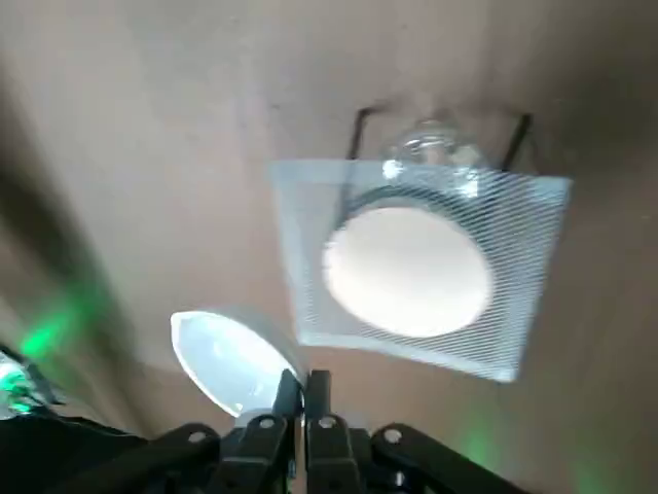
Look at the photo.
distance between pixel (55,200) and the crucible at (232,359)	42 centimetres
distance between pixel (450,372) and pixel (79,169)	45 centimetres
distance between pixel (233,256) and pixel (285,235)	23 centimetres
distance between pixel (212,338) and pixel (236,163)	22 centimetres
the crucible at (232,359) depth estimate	16 centimetres
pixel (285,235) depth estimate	21 centimetres
